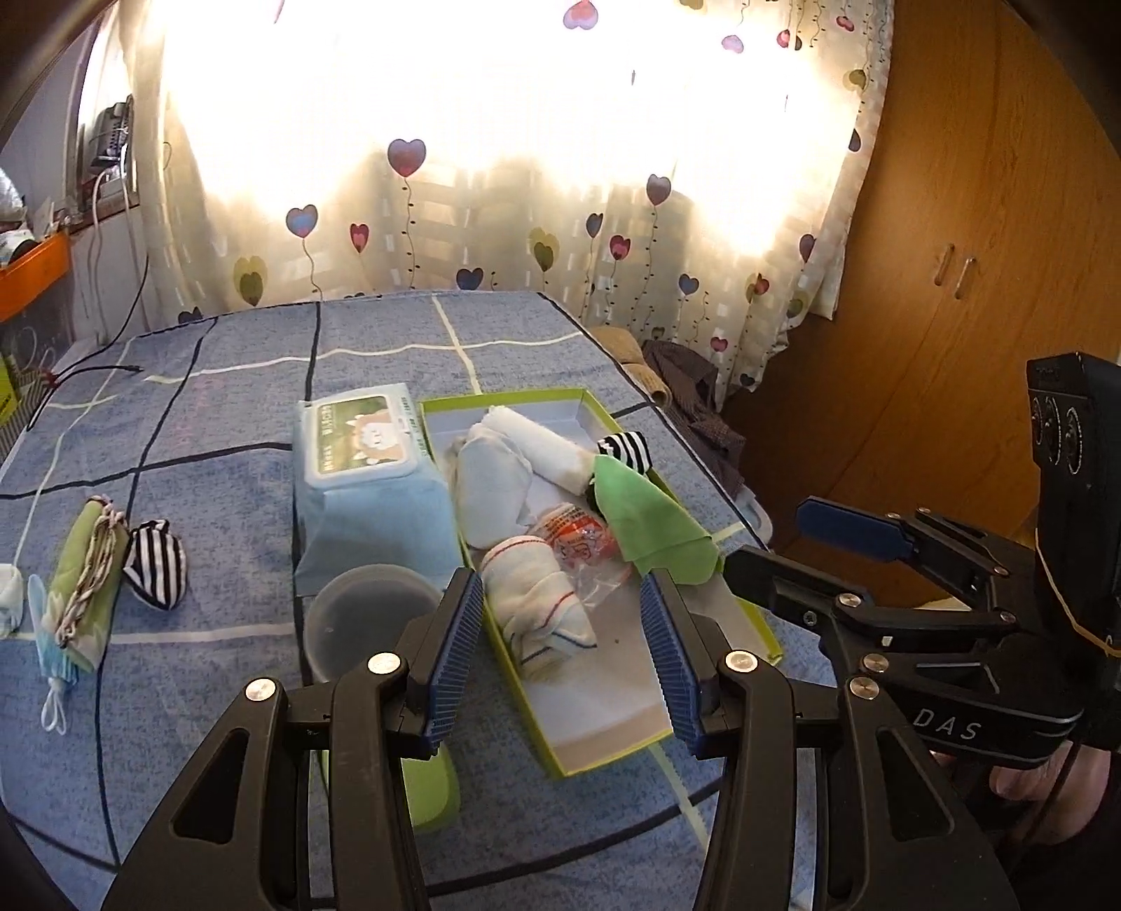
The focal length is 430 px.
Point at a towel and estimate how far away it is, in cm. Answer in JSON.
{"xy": [656, 532], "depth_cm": 27.0}
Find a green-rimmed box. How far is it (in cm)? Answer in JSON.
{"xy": [597, 710], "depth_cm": 20.9}
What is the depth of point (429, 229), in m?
0.573
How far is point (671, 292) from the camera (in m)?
0.869
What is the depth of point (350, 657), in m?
0.154
